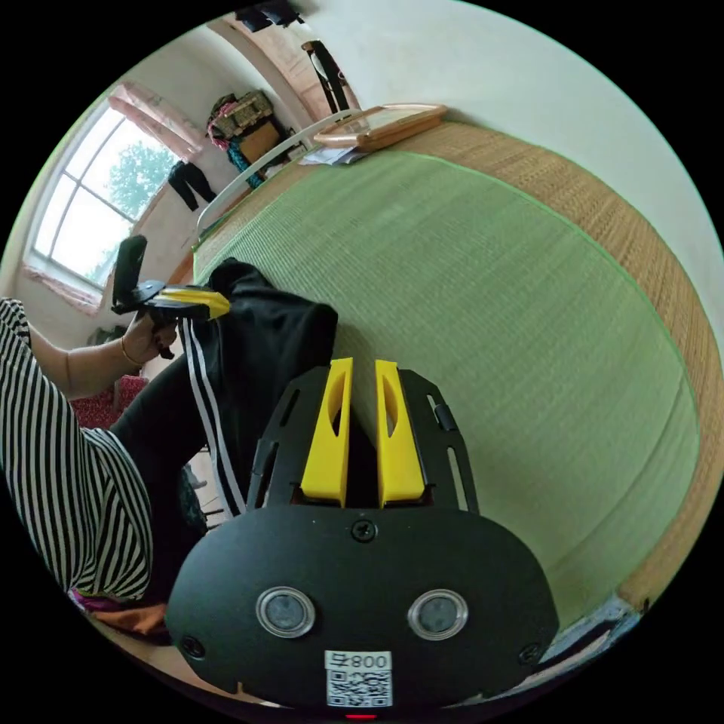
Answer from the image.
Which one is closer up, the spot at <427, 281> or the spot at <204, 382>?
Answer:
spot at <427, 281>
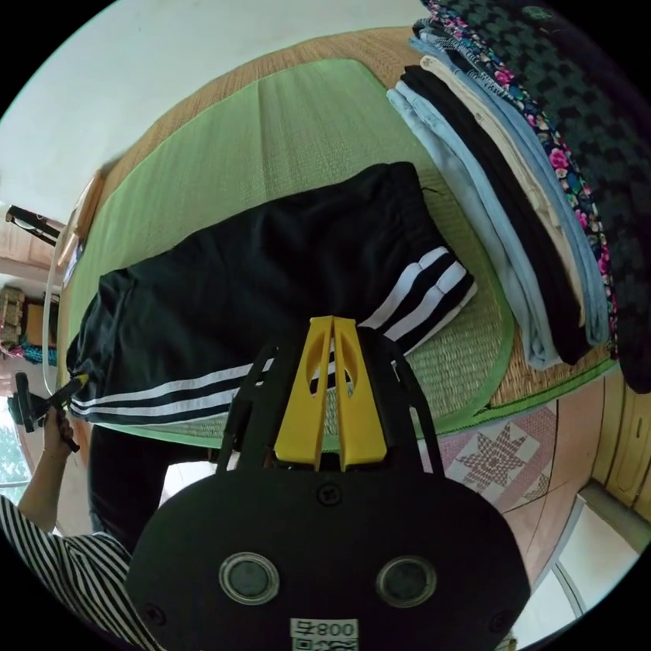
Which one is closer up, the spot at <468, 196> or the spot at <322, 133>?
Answer:
spot at <468, 196>
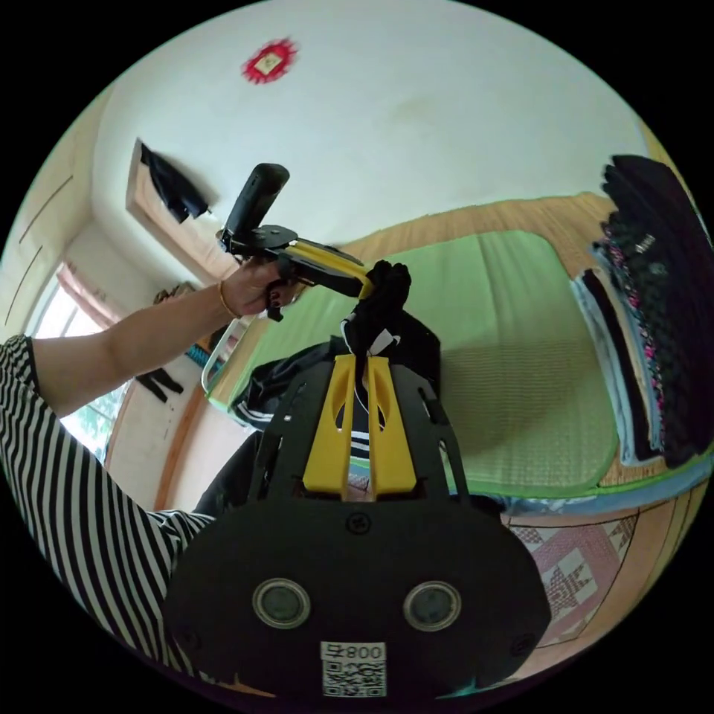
Which one is closer up, the spot at <182, 418> or the spot at <323, 307>?
Answer:
spot at <323, 307>
